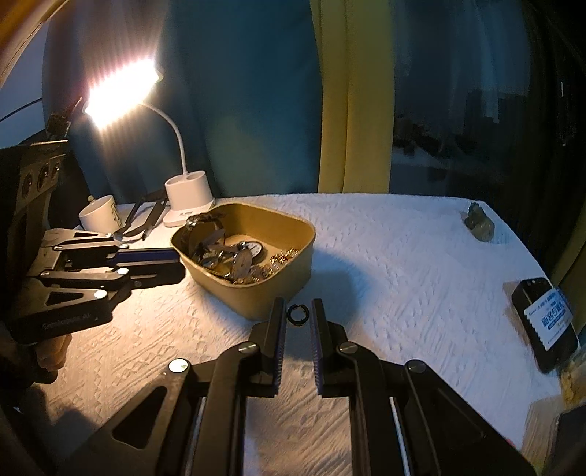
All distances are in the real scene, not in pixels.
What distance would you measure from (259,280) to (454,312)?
0.694 ft

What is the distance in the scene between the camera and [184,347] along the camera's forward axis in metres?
0.18

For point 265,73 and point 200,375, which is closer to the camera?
point 200,375

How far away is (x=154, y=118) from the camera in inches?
14.54

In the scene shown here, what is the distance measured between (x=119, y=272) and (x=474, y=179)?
0.83 metres

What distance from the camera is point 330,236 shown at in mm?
314

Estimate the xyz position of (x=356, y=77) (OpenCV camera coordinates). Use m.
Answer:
(0.090, -0.250, 0.257)

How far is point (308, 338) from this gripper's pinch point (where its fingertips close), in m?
0.08

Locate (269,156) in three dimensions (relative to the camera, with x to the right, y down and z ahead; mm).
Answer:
(-52, -171, 406)

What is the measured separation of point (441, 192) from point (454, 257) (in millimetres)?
431

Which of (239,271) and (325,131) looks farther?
(325,131)

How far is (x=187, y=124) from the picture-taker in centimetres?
37.7

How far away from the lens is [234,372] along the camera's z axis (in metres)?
0.06

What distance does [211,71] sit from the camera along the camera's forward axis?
0.989ft

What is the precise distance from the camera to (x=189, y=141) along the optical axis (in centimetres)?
40.3

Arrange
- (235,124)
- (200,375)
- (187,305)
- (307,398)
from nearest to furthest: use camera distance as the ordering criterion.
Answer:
(200,375) < (307,398) < (187,305) < (235,124)

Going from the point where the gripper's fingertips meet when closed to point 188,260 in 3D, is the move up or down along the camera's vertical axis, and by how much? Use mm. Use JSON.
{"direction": "up", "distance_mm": 21}

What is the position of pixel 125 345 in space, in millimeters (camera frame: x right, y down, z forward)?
(-192, 113, 179)

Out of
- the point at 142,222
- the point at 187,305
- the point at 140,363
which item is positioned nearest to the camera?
the point at 140,363

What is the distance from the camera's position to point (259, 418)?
0.428ft

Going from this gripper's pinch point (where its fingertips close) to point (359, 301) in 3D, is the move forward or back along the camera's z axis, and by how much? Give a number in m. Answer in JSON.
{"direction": "forward", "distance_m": 0.088}

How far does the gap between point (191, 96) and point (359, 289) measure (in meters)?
0.45

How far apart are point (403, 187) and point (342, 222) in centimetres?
32.0

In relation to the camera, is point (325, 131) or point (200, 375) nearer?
point (200, 375)

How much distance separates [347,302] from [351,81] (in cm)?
31.0

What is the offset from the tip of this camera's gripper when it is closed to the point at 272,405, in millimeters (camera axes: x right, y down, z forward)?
(-19, 87, 10)

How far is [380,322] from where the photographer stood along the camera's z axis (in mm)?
193
